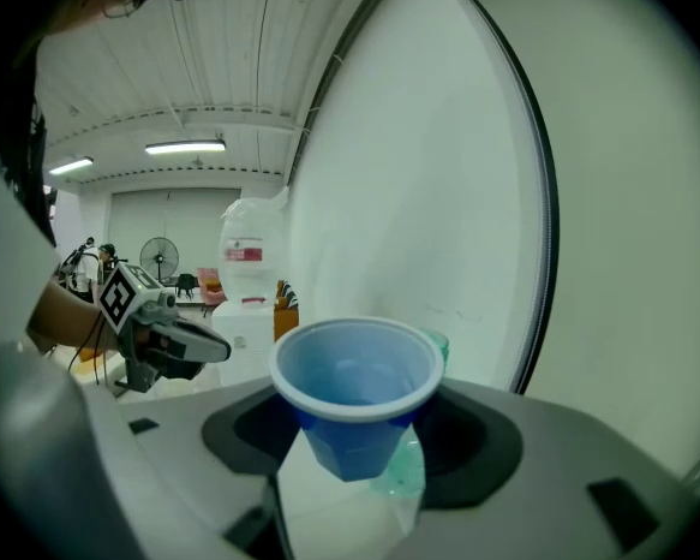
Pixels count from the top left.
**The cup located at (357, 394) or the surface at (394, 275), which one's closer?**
The cup located at (357, 394).

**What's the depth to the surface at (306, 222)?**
Approx. 157.6 cm.

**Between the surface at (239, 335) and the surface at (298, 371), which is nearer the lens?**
The surface at (298, 371).

